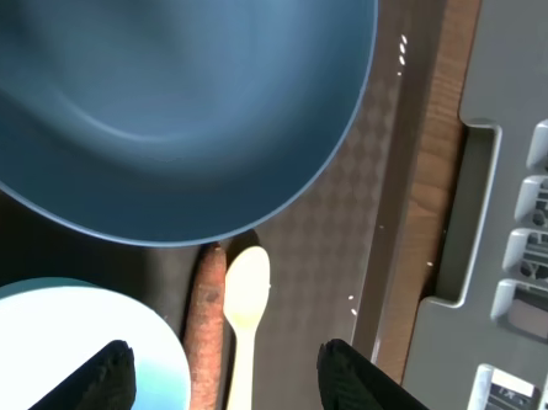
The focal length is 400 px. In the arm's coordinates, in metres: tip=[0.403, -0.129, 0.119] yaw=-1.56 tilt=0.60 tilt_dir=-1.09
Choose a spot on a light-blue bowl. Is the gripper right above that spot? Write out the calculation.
Light-blue bowl: pixel (25, 335)
Spot straight below the gripper: (94, 245)
Offset right in the picture ≈ -0.033 m
Offset up in the picture ≈ -0.039 m
Picture right, in the arm's axes = (cos(yaw), sin(yaw)) = (cos(-1.56), sin(-1.56)) = (0.011, -1.000)
Picture up, in the arm's axes = (-sin(yaw), cos(yaw)) = (1.000, 0.011)
Move = offset right · picture right + offset up · picture up = -0.033 · (0.011, -1.000) + (-0.039) · (1.000, 0.011) = (-0.039, 0.033) m
Goal = tip + move = (0.403, -0.129) + (-0.039, 0.033) = (0.364, -0.096) m
Length of the move = √((-0.039)² + 0.033²) = 0.051 m
Lined up (within 0.02 m)? 0.051 ≥ 0.02, so no
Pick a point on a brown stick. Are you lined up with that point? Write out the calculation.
Brown stick: pixel (202, 341)
Spot straight below the gripper: (94, 245)
Offset right in the picture ≈ 0.050 m
Offset up in the picture ≈ -0.056 m
Picture right, in the arm's axes = (cos(yaw), sin(yaw)) = (cos(-1.56), sin(-1.56)) = (0.011, -1.000)
Picture up, in the arm's axes = (-sin(yaw), cos(yaw)) = (1.000, 0.011)
Move = offset right · picture right + offset up · picture up = 0.050 · (0.011, -1.000) + (-0.056) · (1.000, 0.011) = (-0.055, -0.051) m
Goal = tip + move = (0.403, -0.129) + (-0.055, -0.051) = (0.348, -0.180) m
Length of the move = √((-0.055)² + (-0.051)²) = 0.075 m
Lined up (within 0.02 m)? 0.075 ≥ 0.02, so no
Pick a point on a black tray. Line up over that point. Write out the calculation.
Black tray: pixel (11, 248)
Spot straight below the gripper: (94, 245)
Offset right in the picture ≈ -0.036 m
Offset up in the picture ≈ 0.003 m
Picture right, in the arm's axes = (cos(yaw), sin(yaw)) = (cos(-1.56), sin(-1.56)) = (0.011, -1.000)
Picture up, in the arm's axes = (-sin(yaw), cos(yaw)) = (1.000, 0.011)
Move = offset right · picture right + offset up · picture up = -0.036 · (0.011, -1.000) + 0.003 · (1.000, 0.011) = (0.003, 0.036) m
Goal = tip + move = (0.403, -0.129) + (0.003, 0.036) = (0.406, -0.093) m
Length of the move = √(0.003² + 0.036²) = 0.036 m
Lined up before moving (within 0.02 m)? 0.036 ≥ 0.02, so no
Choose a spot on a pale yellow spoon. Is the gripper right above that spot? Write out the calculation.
Pale yellow spoon: pixel (246, 276)
Spot straight below the gripper: (94, 245)
Offset right in the picture ≈ 0.084 m
Offset up in the picture ≈ -0.026 m
Picture right, in the arm's axes = (cos(yaw), sin(yaw)) = (cos(-1.56), sin(-1.56)) = (0.011, -1.000)
Picture up, in the arm's axes = (-sin(yaw), cos(yaw)) = (1.000, 0.011)
Move = offset right · picture right + offset up · picture up = 0.084 · (0.011, -1.000) + (-0.026) · (1.000, 0.011) = (-0.025, -0.084) m
Goal = tip + move = (0.403, -0.129) + (-0.025, -0.084) = (0.378, -0.213) m
Length of the move = √((-0.025)² + (-0.084)²) = 0.088 m
Lined up (within 0.02 m)? 0.088 ≥ 0.02, so no
